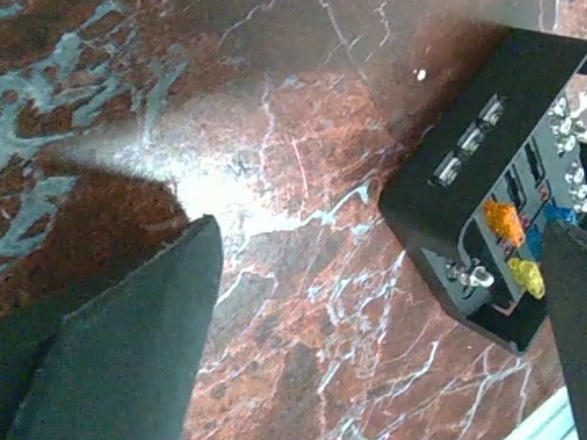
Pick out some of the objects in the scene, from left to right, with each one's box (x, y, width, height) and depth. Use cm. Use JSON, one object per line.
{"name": "yellow plastic piece", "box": [484, 200, 43, 47], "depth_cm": 19.8}
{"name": "yellow plastic piece", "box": [509, 258, 35, 41], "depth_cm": 22.3}
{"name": "blue plastic piece", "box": [544, 203, 35, 23], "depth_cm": 23.2}

